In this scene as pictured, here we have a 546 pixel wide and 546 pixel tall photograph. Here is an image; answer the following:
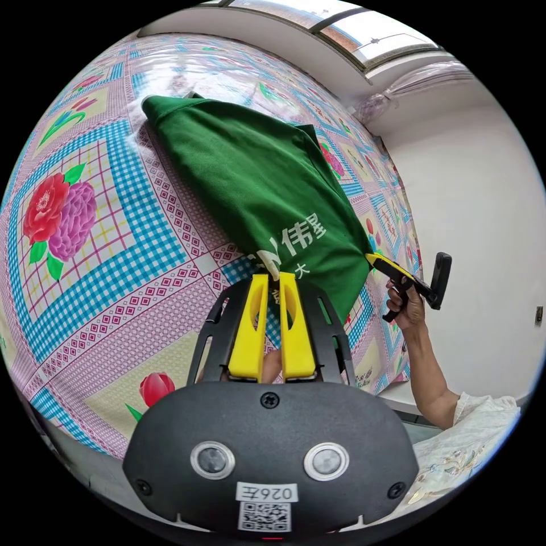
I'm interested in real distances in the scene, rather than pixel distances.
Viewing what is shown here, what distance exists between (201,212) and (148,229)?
0.064 metres

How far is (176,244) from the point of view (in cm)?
15.0

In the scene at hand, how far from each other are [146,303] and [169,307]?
26 millimetres

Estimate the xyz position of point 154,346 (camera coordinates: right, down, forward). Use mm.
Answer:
(-126, 71, 129)

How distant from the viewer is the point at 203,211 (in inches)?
6.57

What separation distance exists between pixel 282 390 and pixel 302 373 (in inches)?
0.67

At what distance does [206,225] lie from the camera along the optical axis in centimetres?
16.9

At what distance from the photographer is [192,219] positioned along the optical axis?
0.161 m

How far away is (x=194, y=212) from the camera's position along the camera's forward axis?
0.532ft

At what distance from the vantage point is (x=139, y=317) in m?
0.125

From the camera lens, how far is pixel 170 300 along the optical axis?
0.469 feet

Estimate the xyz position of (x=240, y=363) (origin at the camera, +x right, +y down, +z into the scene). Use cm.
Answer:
(-1.6, 3.8, 6.5)

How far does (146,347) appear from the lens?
4.88 inches

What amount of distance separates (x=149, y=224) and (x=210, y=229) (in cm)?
7.1

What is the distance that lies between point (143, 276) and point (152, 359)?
0.088 metres

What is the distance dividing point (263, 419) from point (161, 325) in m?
0.148

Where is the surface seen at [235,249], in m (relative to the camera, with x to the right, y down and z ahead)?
(-0.049, -0.034, 0.183)

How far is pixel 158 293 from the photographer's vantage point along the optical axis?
0.137 m
